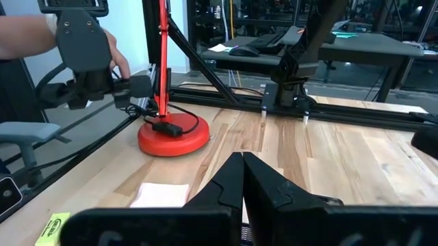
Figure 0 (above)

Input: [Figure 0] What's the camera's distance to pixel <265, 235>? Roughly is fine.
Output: approximately 68mm
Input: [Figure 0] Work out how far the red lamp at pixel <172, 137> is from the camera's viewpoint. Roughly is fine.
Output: approximately 427mm
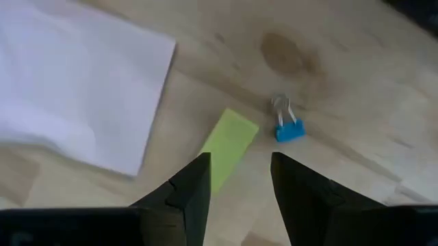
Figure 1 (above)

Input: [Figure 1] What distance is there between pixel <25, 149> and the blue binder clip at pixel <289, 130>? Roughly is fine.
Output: approximately 148mm
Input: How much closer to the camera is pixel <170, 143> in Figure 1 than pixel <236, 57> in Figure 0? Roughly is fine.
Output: 789mm
